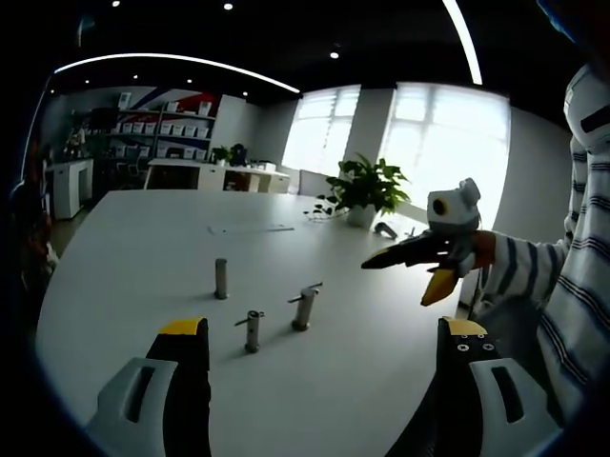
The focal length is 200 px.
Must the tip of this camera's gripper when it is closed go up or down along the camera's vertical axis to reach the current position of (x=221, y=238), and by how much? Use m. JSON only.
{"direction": "up", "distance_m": 0.044}

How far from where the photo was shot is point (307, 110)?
3751 mm

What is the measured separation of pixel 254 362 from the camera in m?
0.195

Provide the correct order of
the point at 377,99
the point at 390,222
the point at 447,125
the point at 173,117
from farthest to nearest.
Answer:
the point at 173,117 → the point at 377,99 → the point at 447,125 → the point at 390,222

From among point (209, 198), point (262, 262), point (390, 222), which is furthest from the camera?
point (390, 222)

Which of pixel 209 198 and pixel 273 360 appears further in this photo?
pixel 209 198

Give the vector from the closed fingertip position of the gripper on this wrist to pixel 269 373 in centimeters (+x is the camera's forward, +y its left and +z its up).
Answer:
(7.0, 6.1, -10.4)

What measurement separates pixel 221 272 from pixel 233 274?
0.303ft

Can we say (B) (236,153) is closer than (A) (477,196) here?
No

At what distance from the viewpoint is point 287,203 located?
1093 millimetres

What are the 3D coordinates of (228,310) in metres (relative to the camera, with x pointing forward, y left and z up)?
(0.263, 0.136, -0.117)

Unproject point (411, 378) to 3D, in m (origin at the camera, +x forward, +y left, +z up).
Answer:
(0.206, -0.129, -0.205)

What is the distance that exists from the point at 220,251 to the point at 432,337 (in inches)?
18.82

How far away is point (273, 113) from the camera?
4535 millimetres

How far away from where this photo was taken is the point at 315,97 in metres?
3.575

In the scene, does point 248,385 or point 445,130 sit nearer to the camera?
point 248,385

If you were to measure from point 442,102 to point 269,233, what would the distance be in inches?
112.92

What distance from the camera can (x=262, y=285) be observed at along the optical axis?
0.352 meters

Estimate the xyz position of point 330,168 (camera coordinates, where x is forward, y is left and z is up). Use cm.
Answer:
(342.1, -19.4, 114.1)

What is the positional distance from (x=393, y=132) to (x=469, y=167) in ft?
3.921

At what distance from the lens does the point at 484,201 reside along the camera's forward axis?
1.749 meters

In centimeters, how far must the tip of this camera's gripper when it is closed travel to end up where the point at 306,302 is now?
14.5

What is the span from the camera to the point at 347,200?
915 millimetres

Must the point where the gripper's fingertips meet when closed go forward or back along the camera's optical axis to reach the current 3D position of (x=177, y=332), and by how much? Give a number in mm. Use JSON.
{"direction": "back", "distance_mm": 44}

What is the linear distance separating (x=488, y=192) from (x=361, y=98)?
2.381 metres

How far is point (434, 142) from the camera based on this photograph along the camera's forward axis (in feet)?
6.959

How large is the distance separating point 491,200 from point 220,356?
264.7 cm
